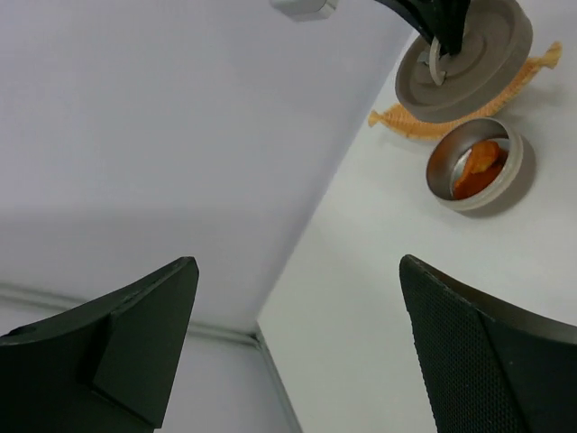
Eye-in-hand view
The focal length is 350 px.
> How far forward is the brown lid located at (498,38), measured from the fingertips along where the gripper points? Tell me briefly.
21.0 centimetres along the approach axis.
> What's the horizontal offset of the brown lid from the tool tip in this view? Tell me briefly.
16.2 centimetres right.
